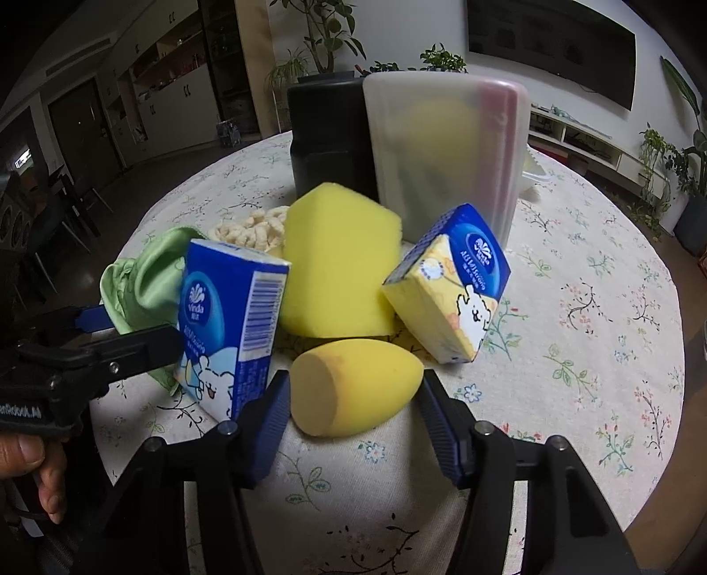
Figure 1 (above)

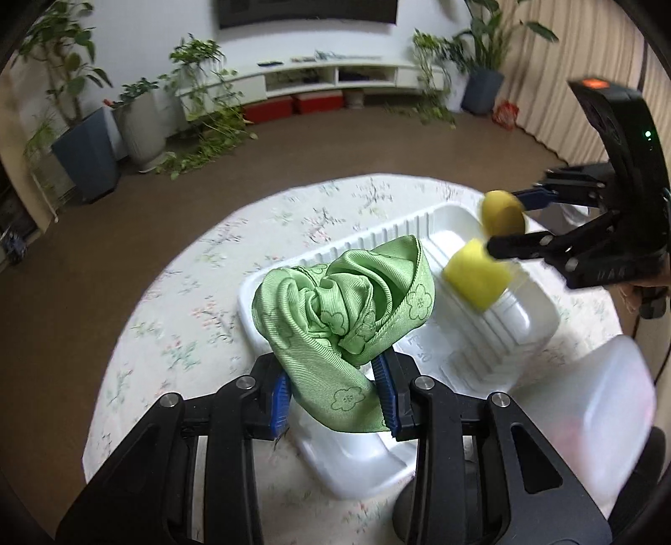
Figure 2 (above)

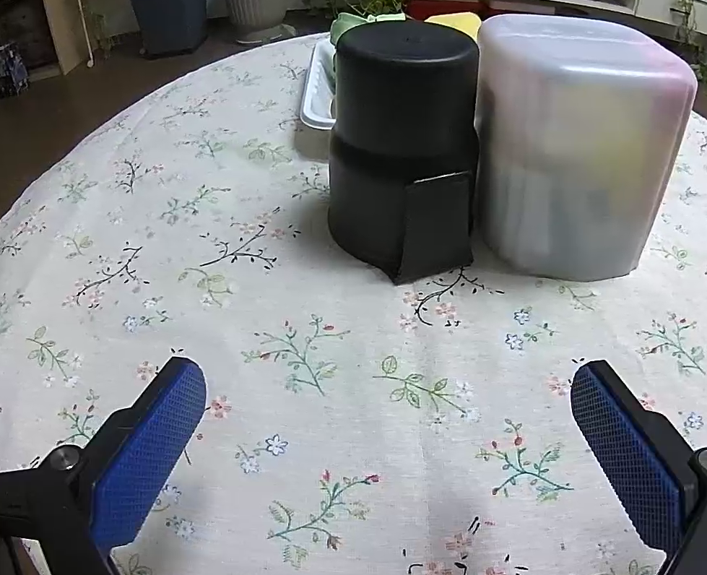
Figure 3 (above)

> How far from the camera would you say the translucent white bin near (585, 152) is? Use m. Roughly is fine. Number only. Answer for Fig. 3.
0.17
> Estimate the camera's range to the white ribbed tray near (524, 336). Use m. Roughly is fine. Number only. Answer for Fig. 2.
0.21
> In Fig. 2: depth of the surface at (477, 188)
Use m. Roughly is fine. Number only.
1.16
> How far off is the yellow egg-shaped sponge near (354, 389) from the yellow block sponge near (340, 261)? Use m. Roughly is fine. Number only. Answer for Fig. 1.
0.05
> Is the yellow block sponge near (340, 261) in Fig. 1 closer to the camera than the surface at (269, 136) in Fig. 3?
Yes
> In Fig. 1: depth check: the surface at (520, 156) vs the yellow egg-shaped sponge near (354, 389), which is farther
surface at (520, 156)
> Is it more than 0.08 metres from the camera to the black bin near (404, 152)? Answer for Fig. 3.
Yes
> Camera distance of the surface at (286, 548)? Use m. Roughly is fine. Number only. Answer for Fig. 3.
0.15
